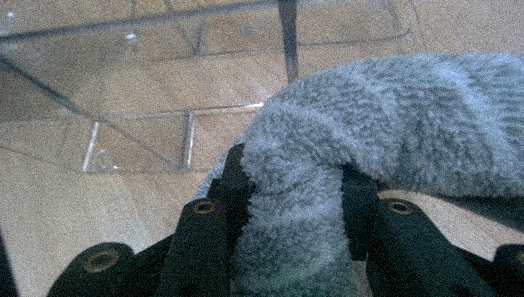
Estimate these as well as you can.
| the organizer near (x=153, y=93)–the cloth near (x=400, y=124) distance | 18.6 centimeters |
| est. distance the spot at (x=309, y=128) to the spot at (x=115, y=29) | 24.6 centimeters |
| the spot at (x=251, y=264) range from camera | 7.3 centimeters |
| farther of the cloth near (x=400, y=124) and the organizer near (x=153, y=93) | the organizer |
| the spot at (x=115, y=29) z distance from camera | 24.6 centimeters |
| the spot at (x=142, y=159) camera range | 19.0 centimeters |
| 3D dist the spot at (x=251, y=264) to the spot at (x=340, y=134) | 4.5 centimeters |
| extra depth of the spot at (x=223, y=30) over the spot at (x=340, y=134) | 14.5 centimeters |
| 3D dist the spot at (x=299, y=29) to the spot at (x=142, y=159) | 15.5 centimeters |
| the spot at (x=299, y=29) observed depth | 21.1 centimeters |
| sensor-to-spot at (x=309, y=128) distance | 8.1 centimeters |
